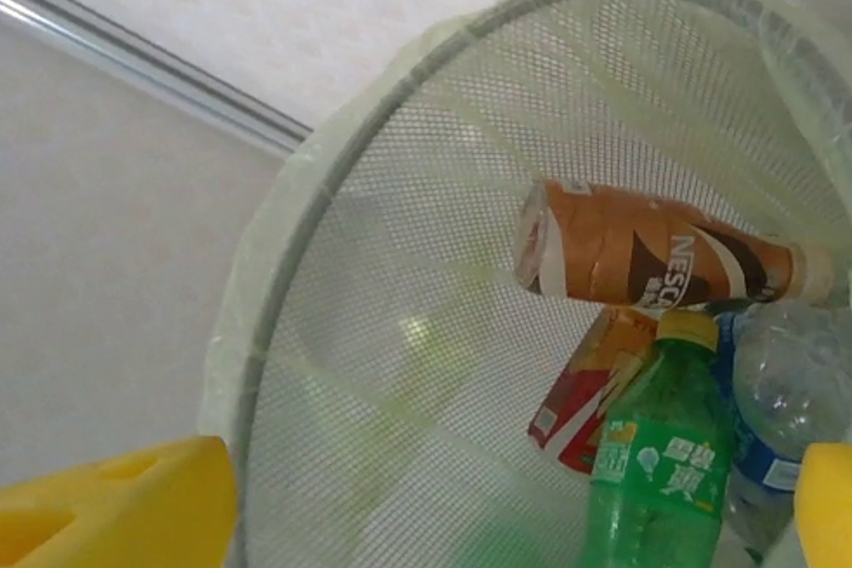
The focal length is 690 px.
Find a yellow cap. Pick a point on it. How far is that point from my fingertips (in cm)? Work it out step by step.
Where the fingertips would meet: at (515, 476), depth ≈ 9.3 cm
Yellow cap: at (688, 329), depth ≈ 33.3 cm
Ahead = object depth - fingertip depth = 33.3 - 9.3 = 24.0 cm
Right of the fingertips ≈ 8.6 cm
Down from the fingertips ≈ 2.1 cm
Total distance = sqrt(ahead^2 + right^2 + down^2) = sqrt(24.0^2 + 8.6^2 + 2.1^2) = 25.6 cm
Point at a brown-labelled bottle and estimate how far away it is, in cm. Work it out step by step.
Location: (661, 250)
Edge pixels: (669, 309), (685, 202)
Apparent size = sqrt((685 - 669)^2 + (309 - 202)^2) = 108 px
Actual size ≈ 5.3 cm
Distance from the camera = focal length * actual size / apparent size = 690 * 5.3 / 108 = 33.9 cm
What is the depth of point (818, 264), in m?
0.34
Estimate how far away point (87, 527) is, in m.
0.07
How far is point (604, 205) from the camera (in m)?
0.32
